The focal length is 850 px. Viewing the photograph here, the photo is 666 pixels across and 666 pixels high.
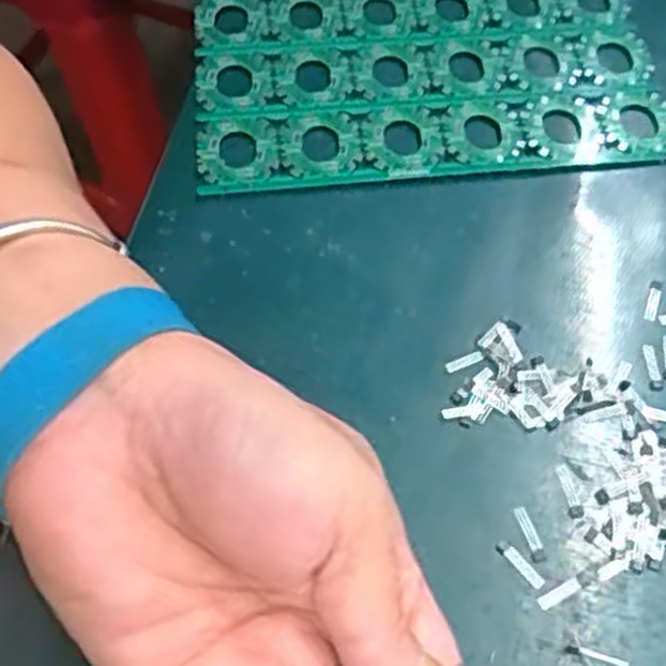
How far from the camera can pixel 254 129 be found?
355mm

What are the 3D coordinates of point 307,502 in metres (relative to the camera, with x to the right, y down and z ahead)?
(-0.005, 0.037, 0.191)

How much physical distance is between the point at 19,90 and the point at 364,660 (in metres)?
0.237

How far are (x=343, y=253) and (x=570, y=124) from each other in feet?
0.398

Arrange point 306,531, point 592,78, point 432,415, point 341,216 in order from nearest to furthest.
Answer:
point 306,531 < point 432,415 < point 341,216 < point 592,78

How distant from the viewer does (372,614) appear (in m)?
0.200

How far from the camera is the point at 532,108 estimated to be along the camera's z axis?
0.365 metres

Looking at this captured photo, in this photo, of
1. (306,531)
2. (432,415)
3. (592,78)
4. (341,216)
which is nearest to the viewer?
(306,531)

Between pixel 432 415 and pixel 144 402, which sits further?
pixel 432 415

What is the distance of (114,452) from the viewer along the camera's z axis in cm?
19.4

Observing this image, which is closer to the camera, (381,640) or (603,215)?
(381,640)

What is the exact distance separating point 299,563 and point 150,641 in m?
0.038

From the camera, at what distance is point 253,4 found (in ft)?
1.294

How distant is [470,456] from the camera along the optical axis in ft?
0.942

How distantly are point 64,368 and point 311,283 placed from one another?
0.439 ft

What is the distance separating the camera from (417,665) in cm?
20.6

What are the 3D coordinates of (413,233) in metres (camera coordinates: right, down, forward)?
(0.032, -0.039, 0.331)

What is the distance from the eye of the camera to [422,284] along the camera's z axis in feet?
1.043

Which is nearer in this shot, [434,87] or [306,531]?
[306,531]

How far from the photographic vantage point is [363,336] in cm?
30.9

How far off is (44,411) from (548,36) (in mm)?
299

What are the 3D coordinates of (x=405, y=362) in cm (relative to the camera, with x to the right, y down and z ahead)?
(2.6, 1.0, 30.3)

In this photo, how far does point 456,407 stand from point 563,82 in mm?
172
